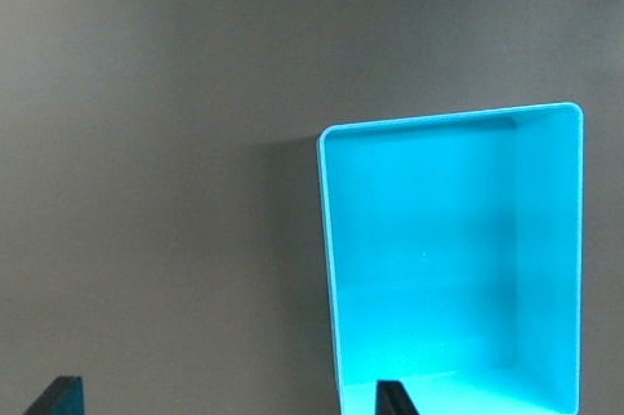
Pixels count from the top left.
Relative to the jaws and in their own frame, the blue box at (451,210) is 21.7 cm right, 1.4 cm up and 38.7 cm forward.
